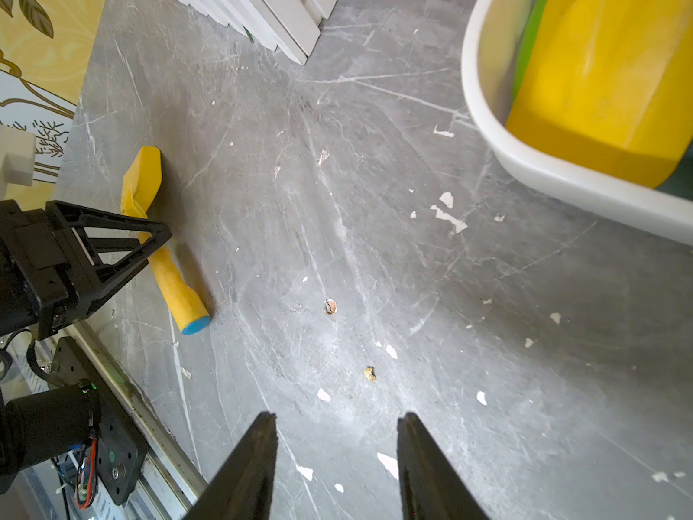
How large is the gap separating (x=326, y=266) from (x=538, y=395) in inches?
5.55

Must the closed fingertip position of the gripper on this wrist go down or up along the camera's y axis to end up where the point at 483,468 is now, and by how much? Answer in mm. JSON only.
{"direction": "down", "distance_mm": 57}

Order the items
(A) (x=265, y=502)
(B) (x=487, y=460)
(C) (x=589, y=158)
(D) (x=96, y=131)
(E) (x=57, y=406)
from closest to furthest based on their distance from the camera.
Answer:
(A) (x=265, y=502) → (C) (x=589, y=158) → (B) (x=487, y=460) → (E) (x=57, y=406) → (D) (x=96, y=131)

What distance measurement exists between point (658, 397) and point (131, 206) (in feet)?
1.278

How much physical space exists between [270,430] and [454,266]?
0.441 ft

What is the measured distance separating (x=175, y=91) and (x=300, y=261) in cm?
23.5

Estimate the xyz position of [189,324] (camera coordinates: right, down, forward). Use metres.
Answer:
(-0.132, 0.051, 0.238)

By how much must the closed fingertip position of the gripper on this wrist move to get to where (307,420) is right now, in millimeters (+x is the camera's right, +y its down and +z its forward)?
(-24, 59, 118)

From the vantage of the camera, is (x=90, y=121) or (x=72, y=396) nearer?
(x=72, y=396)

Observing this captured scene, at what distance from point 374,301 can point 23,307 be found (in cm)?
22.6

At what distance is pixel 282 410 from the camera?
0.730 ft

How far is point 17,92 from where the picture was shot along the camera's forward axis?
0.380 metres

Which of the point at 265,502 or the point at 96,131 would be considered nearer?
the point at 265,502

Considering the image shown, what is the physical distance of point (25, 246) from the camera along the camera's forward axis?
0.560 ft

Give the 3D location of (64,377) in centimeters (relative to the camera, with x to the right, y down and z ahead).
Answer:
(-34.9, 13.5, 34.1)

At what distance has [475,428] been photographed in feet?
0.555

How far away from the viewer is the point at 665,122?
0.114m

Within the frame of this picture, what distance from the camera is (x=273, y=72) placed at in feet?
0.806

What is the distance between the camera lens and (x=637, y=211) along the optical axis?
0.098 metres

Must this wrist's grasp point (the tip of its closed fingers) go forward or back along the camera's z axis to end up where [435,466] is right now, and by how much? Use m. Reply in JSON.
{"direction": "back", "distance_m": 0.022}

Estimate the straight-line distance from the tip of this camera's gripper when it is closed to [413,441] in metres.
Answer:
0.027

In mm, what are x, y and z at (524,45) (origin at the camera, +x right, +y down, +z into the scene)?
(88, -100, 151)

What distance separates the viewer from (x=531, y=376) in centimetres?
16.0

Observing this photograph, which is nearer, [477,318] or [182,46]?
[477,318]

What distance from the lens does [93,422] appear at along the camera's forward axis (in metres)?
0.300

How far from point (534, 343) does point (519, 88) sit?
12.3 cm

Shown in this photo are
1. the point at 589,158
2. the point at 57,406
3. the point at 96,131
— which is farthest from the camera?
the point at 96,131
